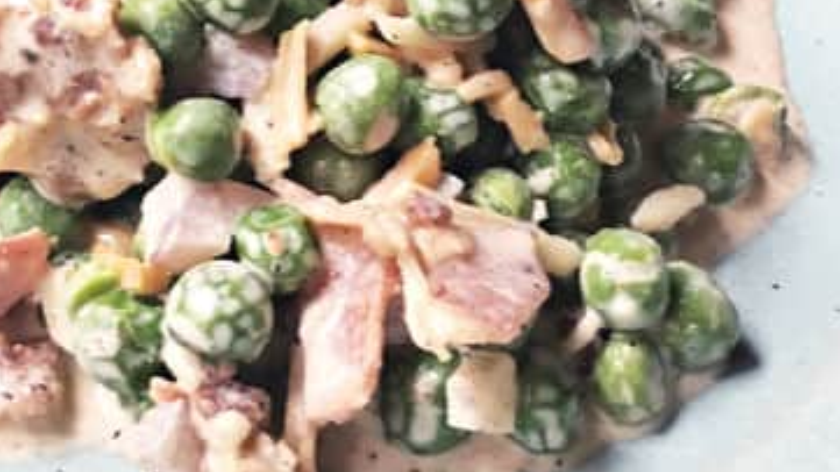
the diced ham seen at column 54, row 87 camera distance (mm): 334
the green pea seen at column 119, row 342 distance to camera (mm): 327
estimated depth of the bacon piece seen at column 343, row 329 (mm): 322
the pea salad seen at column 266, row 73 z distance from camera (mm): 339
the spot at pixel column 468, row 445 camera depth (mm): 328
